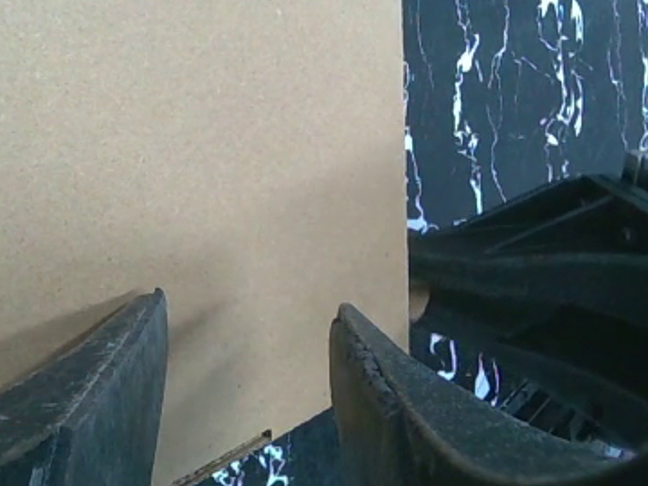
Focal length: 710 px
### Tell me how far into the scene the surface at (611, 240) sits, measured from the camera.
23.7 centimetres

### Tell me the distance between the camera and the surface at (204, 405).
16.8 centimetres

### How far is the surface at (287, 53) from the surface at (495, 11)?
21.0 centimetres

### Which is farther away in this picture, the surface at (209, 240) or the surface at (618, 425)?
the surface at (618, 425)

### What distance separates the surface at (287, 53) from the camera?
17.1 centimetres

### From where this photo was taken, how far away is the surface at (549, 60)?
39.5 centimetres

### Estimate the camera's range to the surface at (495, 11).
34.8 centimetres

